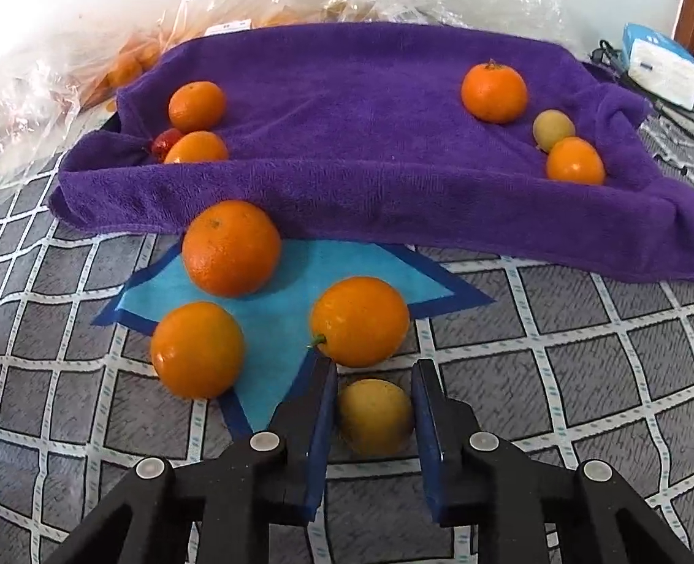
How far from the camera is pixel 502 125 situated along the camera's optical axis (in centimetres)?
20.4

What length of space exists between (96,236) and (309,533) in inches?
7.36

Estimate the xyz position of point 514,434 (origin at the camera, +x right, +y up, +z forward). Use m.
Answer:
(0.056, -0.052, 0.111)

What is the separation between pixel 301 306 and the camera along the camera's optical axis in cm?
14.9

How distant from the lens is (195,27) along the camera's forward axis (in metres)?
0.300

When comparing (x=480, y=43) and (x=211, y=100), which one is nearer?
(x=211, y=100)

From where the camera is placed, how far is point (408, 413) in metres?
0.105

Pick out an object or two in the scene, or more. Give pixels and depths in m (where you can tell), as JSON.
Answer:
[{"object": "red fruit", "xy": [165, 142]}, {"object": "yellow fruit", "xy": [376, 416], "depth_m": 0.102}, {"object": "blue-white box", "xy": [661, 65], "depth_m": 0.241}, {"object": "purple towel", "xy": [385, 163], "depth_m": 0.139}, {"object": "blue star mat", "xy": [269, 347], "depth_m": 0.139}, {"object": "yellow-green fruit", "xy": [552, 130], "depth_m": 0.178}]

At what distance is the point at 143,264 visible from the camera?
16.5cm

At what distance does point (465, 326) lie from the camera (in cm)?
13.9

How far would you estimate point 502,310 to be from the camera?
0.463ft

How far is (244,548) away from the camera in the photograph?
0.049 meters

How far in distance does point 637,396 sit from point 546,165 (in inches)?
4.69

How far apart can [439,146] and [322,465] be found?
174 mm

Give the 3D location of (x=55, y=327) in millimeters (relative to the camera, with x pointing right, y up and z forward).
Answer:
(-148, -23, 148)

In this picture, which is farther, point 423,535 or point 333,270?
point 333,270

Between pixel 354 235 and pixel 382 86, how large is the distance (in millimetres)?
147

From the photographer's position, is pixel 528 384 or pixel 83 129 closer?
pixel 528 384
